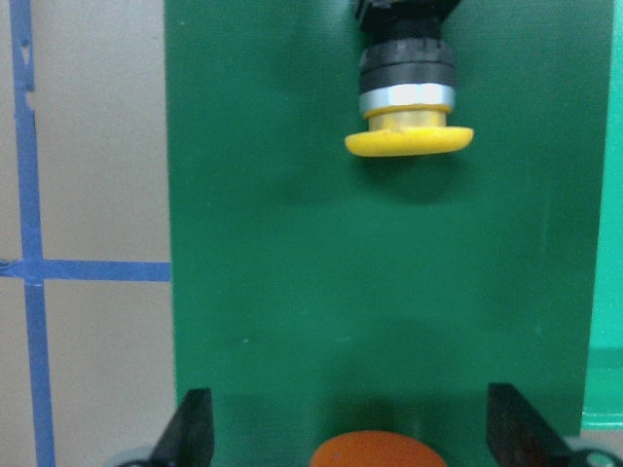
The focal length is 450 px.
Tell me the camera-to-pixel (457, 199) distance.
around 15.5 centimeters

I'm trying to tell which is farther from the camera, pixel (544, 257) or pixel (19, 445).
pixel (19, 445)

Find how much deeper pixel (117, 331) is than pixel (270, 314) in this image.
around 7.4 centimeters

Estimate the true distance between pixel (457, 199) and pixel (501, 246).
around 2.3 centimeters

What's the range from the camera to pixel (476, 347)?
around 16.0 centimeters

